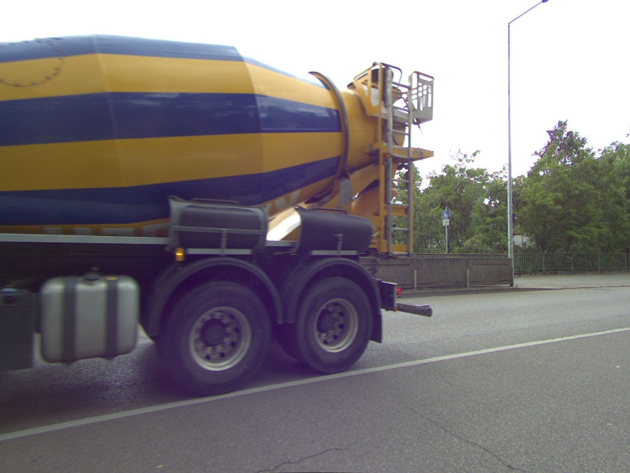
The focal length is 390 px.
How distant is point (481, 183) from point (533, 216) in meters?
4.54

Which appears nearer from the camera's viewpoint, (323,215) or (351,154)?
(351,154)

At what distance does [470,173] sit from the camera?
29.5 meters

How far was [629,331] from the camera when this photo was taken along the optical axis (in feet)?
21.6

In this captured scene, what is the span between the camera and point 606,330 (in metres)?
6.50

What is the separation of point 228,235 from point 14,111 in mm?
2052

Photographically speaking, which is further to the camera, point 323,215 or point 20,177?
point 323,215

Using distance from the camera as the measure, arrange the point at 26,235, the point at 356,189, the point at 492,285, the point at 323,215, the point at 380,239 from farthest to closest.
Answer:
the point at 492,285, the point at 323,215, the point at 356,189, the point at 380,239, the point at 26,235

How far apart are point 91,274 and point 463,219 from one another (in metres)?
28.2

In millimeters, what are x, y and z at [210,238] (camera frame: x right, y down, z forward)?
(-1053, 20, 3903)

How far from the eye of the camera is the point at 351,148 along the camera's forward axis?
4.89m

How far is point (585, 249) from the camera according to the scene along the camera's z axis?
23300mm

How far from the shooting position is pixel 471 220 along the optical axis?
78.7 feet

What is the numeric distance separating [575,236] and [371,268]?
22697 millimetres

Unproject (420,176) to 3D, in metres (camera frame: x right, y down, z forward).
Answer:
(1.43, -0.78, 5.22)

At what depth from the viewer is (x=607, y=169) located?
29356 millimetres

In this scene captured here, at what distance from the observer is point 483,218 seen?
77.5 feet

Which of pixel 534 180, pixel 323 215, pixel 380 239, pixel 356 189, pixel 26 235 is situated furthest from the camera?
pixel 534 180

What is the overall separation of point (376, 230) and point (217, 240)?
1950mm

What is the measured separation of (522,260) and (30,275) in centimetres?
2597

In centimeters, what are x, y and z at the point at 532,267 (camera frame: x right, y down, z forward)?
(1211, 167, 2147)

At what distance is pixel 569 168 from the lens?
26.4 meters

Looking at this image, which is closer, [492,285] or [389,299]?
[389,299]
